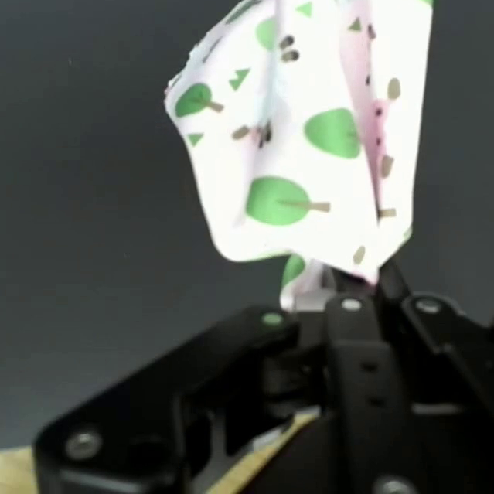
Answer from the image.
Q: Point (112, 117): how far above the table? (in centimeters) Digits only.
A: 0
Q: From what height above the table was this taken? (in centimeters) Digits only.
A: 37
